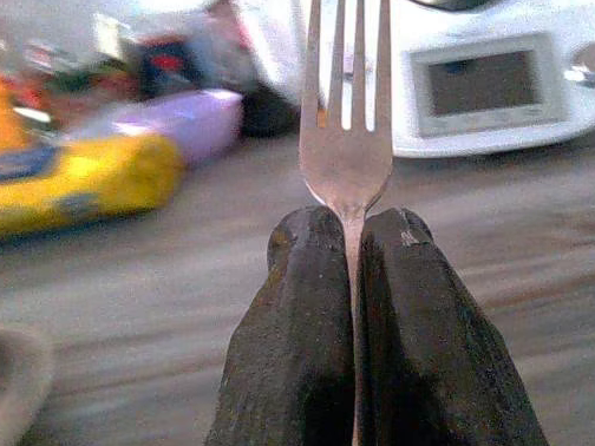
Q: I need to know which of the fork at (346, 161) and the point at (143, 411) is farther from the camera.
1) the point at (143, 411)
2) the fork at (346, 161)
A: 1
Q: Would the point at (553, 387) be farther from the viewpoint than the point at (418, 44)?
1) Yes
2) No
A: 2
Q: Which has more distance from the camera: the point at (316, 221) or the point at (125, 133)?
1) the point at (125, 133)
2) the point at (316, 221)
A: 1
